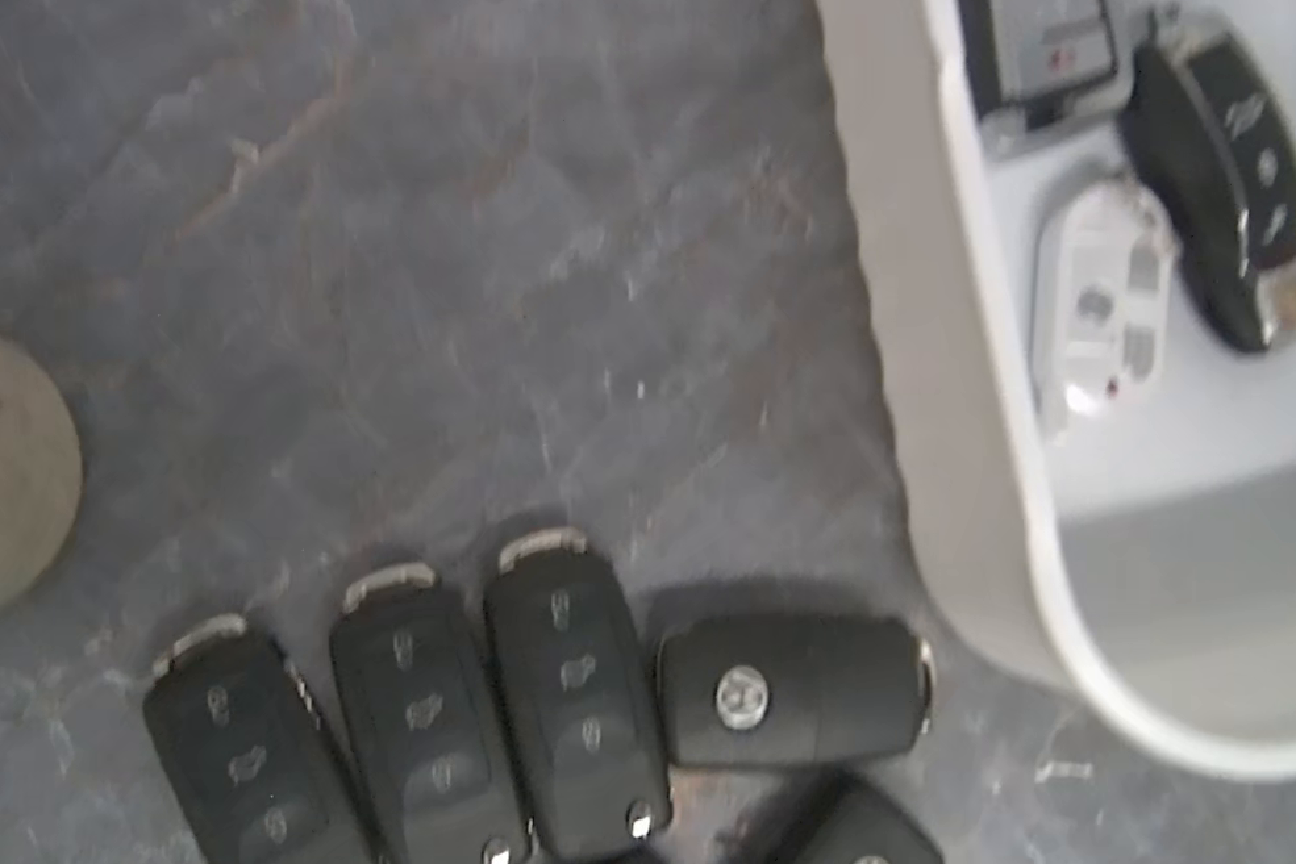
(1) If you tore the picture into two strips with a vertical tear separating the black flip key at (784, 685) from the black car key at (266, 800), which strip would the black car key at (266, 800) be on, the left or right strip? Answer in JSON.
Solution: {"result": "left"}
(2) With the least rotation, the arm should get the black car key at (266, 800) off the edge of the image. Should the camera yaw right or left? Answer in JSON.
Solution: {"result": "right"}
